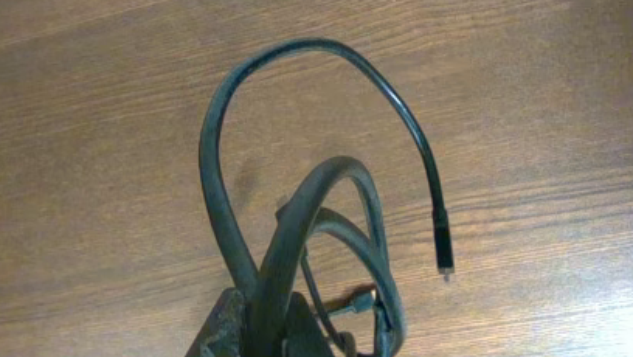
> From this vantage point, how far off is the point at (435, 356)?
42.7 centimetres.
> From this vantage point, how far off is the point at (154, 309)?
44.9 centimetres.
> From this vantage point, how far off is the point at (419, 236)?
42.9 centimetres.
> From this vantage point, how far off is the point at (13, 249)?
46.4 centimetres.
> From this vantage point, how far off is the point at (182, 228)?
44.9 centimetres.
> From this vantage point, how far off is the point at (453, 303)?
42.6 centimetres.
